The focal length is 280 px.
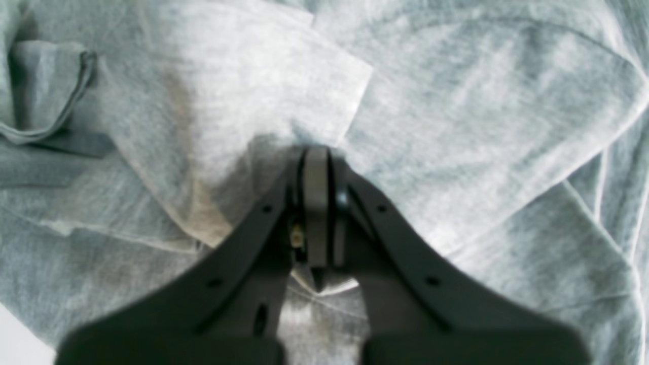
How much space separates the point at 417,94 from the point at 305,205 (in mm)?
72

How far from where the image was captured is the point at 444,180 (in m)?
0.121

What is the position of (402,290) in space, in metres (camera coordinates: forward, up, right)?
(0.061, -0.024, 0.017)

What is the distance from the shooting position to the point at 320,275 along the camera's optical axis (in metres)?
0.103

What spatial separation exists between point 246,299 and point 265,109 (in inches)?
3.22

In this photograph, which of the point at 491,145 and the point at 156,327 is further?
the point at 491,145

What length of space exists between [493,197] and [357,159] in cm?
6.1

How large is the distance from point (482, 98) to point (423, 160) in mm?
36

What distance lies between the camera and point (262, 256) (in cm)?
7.0

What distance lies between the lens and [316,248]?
0.309 ft

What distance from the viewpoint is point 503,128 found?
120 mm

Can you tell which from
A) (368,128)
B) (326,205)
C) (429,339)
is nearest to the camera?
(429,339)

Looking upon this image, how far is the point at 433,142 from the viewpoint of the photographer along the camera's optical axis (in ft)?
0.392

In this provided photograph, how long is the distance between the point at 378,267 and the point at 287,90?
0.271 ft

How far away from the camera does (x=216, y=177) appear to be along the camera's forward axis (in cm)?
11.2

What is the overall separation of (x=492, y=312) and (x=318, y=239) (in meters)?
0.053

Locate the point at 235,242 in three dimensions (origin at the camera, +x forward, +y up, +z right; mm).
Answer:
(71, -15, -23)

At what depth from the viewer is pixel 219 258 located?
0.066m

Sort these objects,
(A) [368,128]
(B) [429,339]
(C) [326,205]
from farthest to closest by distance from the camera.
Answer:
(A) [368,128]
(C) [326,205]
(B) [429,339]

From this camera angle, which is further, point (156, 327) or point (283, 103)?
point (283, 103)

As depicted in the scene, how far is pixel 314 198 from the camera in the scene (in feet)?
0.292

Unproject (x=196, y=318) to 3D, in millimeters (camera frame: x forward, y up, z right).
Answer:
(50, -25, -23)
